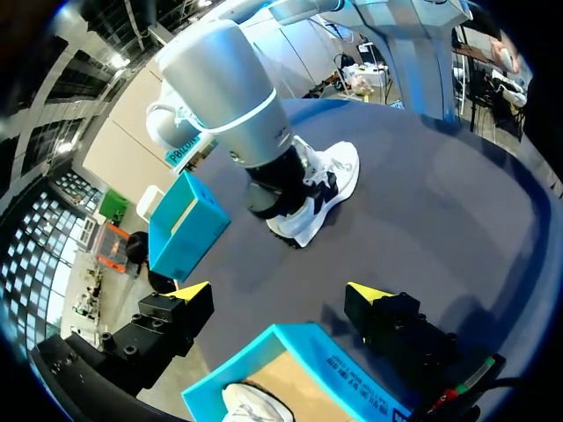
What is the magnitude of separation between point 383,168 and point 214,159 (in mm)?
875

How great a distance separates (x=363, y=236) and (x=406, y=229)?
92 mm

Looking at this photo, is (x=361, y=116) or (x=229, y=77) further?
(x=361, y=116)

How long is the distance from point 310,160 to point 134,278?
14.265 feet

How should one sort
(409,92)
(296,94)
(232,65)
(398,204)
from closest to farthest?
(232,65), (398,204), (409,92), (296,94)

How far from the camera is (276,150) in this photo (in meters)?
0.22

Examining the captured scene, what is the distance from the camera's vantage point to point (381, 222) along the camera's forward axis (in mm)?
338

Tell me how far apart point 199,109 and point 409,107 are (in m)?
0.98

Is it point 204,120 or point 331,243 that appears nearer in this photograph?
point 204,120

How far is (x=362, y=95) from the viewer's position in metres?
1.83

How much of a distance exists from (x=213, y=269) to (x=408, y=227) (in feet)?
1.75

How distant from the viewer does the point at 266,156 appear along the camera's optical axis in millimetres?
224

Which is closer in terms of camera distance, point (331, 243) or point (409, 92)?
point (331, 243)

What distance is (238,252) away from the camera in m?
0.51

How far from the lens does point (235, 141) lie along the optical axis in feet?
0.65

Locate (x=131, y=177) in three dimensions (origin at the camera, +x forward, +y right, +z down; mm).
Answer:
(1952, -2075, -536)

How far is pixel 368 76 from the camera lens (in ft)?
5.49

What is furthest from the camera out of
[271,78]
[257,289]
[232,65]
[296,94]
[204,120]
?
[296,94]

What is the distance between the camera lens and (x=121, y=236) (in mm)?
2704

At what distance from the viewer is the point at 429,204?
0.29 m

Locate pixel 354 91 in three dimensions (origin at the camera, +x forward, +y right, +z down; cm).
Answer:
(188.0, 96.1, -160.1)

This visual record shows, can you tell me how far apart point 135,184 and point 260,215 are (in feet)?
8.88

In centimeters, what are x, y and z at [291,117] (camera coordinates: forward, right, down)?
(74.4, 5.2, -43.5)
